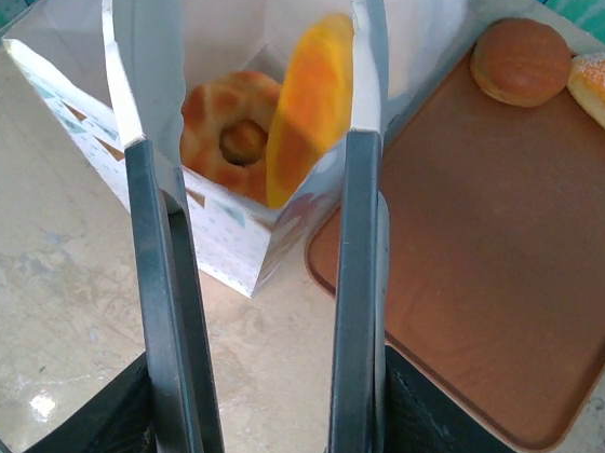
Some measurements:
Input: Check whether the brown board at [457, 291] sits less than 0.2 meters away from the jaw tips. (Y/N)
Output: N
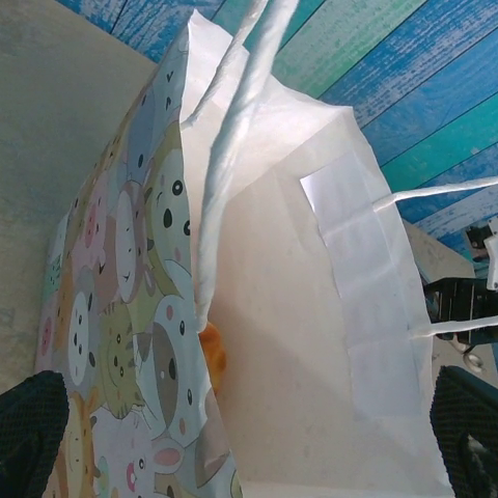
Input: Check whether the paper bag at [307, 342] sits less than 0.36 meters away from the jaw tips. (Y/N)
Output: Y
